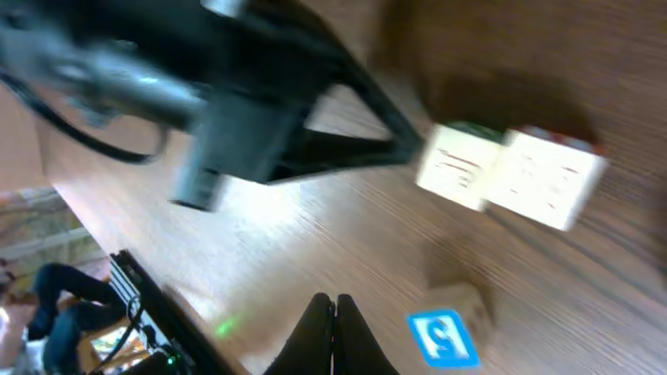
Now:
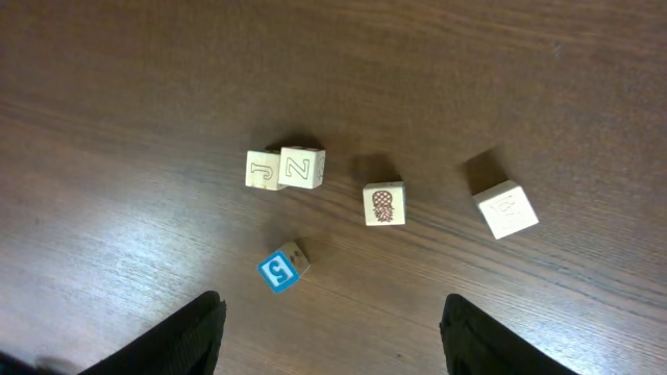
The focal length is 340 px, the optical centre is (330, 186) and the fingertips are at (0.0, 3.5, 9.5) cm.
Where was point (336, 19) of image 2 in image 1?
out of view
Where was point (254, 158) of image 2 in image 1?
[450, 143]
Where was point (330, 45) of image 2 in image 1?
out of view
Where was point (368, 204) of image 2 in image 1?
out of view
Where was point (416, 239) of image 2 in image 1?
out of view
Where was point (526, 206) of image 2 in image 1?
out of view
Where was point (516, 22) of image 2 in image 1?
out of view
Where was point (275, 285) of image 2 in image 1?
[431, 356]
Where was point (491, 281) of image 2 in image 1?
out of view
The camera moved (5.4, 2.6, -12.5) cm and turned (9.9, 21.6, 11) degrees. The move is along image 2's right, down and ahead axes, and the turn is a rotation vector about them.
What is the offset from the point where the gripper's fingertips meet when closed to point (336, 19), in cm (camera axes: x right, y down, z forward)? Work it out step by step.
In image 1: out of view, so can't triangulate
Depth ≈ 27.7 cm
Right of the camera ≈ 0.5 cm
Down from the camera ≈ -13.8 cm
Offset = (right, down, depth) - fingertips = (0.5, -13.8, 27.7) - (0.0, 3.5, 9.5) = (0.5, -17.3, 18.2) cm
If I closed now, would that point be between the fingertips? no
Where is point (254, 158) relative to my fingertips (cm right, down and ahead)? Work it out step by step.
In image 1: (450, 143)
Lens distortion: small
Without the rotation = (450, 143) rotated by (-9.9, -21.6, -11) degrees = (313, 194)
Disparity in x = 313 - 254 = 59 px
Pixels from centre = 313 - 330 = -17 px
Depth = (focal length * move right - pixels from centre * move ahead) / disparity = (340 * 5.4 - (-17) * (-12.5)) / 59 = (1836 - 212.5) / 59 = 1623.5 / 59 = 27.5 cm
Right of the camera = (x - centre x) * depth / focal length = (254 - 330) * 27.5 / 340 = -6.1 cm
Down from the camera = (y - centre y) * depth / focal length = (158 - 186) * 27.5 / 340 = -2.3 cm
Offset = (right, down, depth) - fingertips = (-6.1, -2.3, 27.5) - (0.0, 3.5, 9.5) = (-6.1, -5.8, 18.0) cm
If I closed now, would that point be between the fingertips? no
